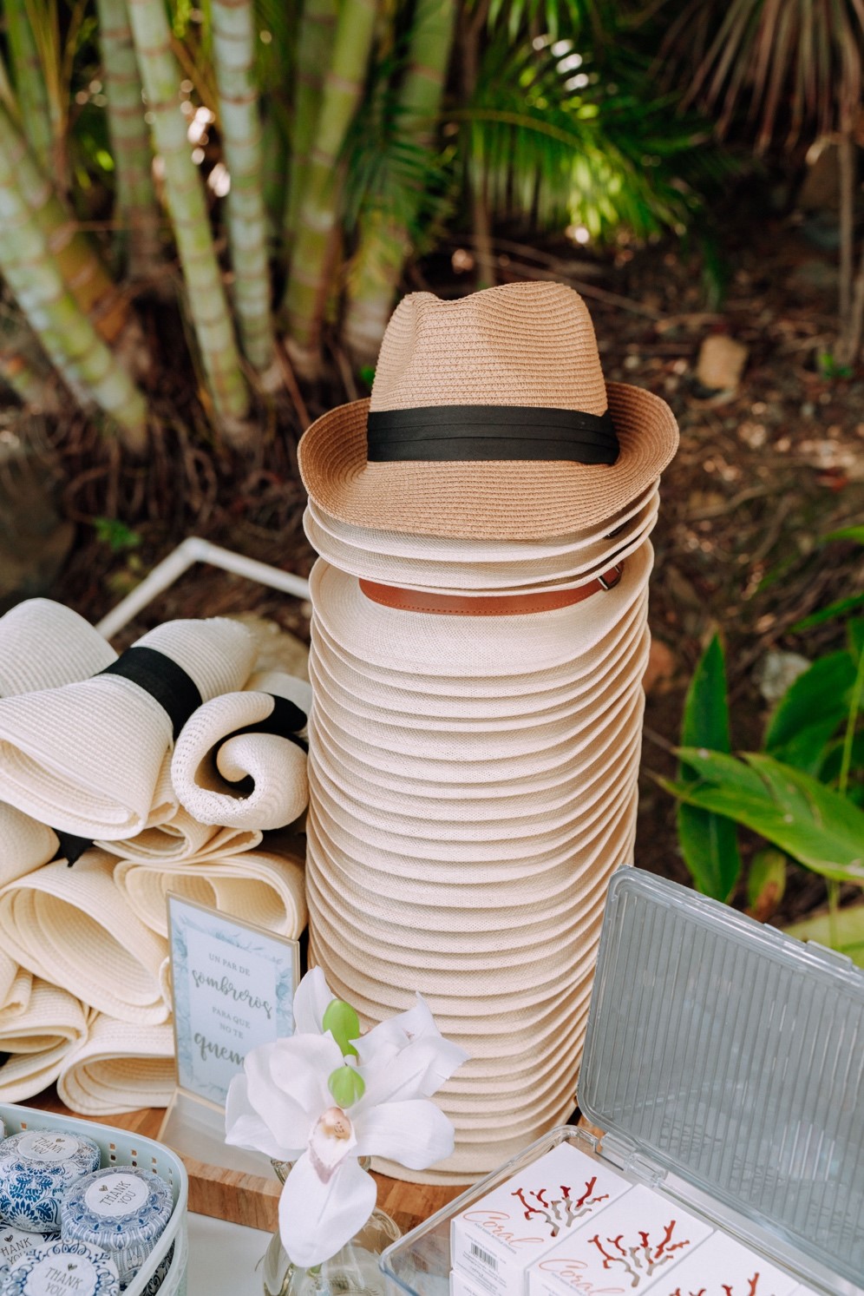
Q1. Tell me how far into the scene the hat crown @ (491, 350) sits, measured from the camera.
A1. Around 114.4 cm.

Q2. Checking: how far is the stack of straw hats @ (482, 686) from my camera right now?
A2. Around 113.6 cm.

Q3. how far away is the hat crown @ (491, 350) from the white orchid flower @ (347, 1124)
A3. Around 49.9 cm.

Q4. Seen from the camera, which is farther off, the white orchid flower @ (347, 1124) or the spot at pixel (89, 1083)?
A4. The spot at pixel (89, 1083).

Q5. How far away does the hat brim @ (485, 481) sit from the point where this was shot?
A5. Around 113.1 cm.

Q6. Is distance camera to the tan straw fedora hat @ (488, 423) smaller than 300 cm? Return a boolean.
A6. True

Q7. How far into the scene is the spot at pixel (345, 917), counting from the camera?
A7. Around 120.3 cm.

